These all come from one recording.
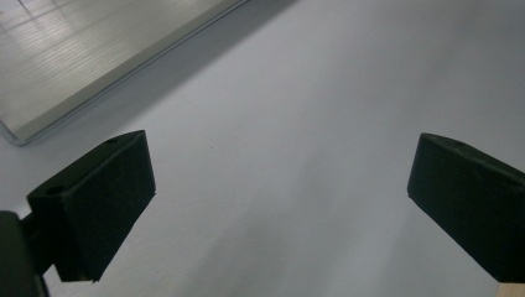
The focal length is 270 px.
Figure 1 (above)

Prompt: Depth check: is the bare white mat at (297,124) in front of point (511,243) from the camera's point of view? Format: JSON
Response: {"value": false}

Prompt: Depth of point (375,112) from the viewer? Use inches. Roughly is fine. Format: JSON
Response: {"value_in": 8}

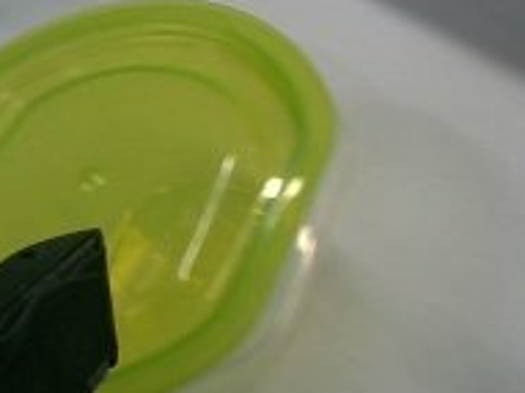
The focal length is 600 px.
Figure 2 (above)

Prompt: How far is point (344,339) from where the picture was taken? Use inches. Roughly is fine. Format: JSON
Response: {"value_in": 6}

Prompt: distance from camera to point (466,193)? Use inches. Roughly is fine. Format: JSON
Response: {"value_in": 7}

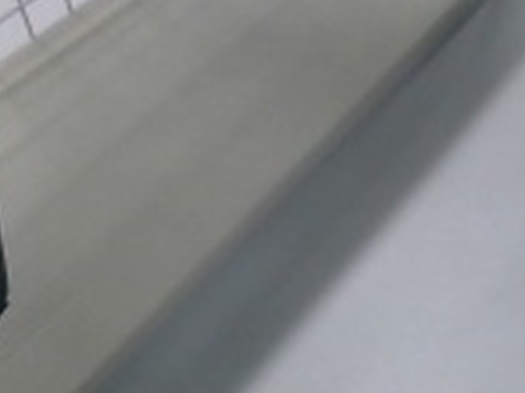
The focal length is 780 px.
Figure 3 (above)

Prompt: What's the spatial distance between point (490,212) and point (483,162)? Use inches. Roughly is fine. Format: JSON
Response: {"value_in": 1}

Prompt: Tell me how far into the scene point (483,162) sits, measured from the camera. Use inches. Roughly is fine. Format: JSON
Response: {"value_in": 13}

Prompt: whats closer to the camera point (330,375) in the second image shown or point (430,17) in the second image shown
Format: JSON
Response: {"value": "point (330,375) in the second image shown"}

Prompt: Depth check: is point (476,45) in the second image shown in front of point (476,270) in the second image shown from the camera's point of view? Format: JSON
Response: {"value": false}

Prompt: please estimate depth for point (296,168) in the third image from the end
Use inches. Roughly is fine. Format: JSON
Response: {"value_in": 7}

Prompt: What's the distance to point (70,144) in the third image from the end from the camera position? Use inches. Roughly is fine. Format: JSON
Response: {"value_in": 7}

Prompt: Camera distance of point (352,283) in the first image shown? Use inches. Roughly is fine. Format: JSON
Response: {"value_in": 5}

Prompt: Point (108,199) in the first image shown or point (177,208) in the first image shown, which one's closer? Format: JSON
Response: {"value": "point (108,199) in the first image shown"}

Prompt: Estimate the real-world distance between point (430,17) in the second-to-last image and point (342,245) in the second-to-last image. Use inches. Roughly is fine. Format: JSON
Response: {"value_in": 4}

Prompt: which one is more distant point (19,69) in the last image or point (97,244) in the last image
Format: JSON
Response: {"value": "point (19,69) in the last image"}

